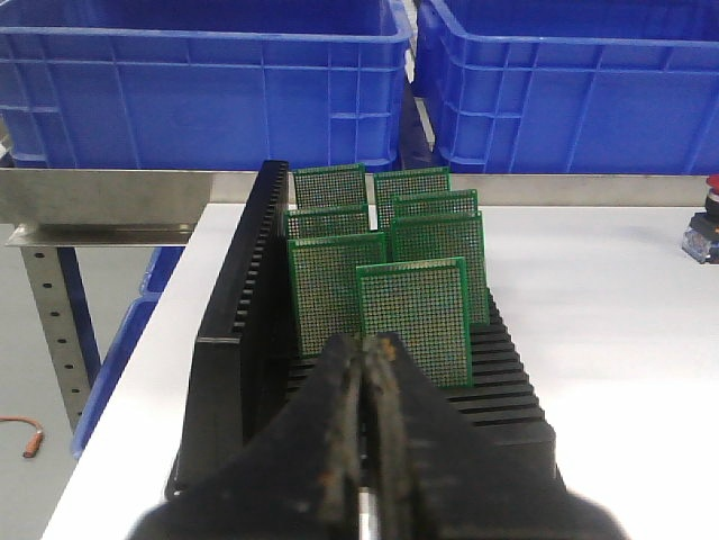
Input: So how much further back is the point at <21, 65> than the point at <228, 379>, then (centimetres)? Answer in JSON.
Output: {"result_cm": 26.6}
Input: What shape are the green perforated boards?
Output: They are flat and rectangular.
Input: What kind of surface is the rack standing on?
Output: A white tabletop
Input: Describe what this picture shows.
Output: Several green perforated boards stand in a black slotted rack on a white table, with blue plastic bins behind and a dark gripper in the foreground.
